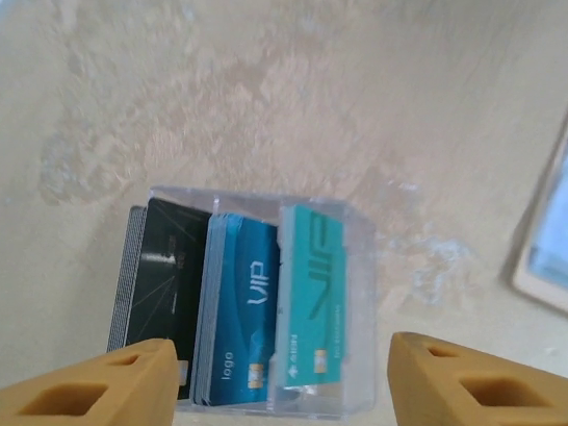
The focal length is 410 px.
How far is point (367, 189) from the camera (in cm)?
25.6
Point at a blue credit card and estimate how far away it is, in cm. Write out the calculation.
Position in the image: (243, 347)
Edges: (237, 404), (257, 221)
Size in pixels = √((257 − 237)² + (404 − 221)²) = 184 px
Physical size ≈ 8.5 cm
Distance = focal length × physical size ÷ size in pixels = 410 × 8.5 ÷ 184 = 18.9 cm
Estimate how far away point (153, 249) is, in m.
0.188
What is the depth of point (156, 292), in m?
0.185
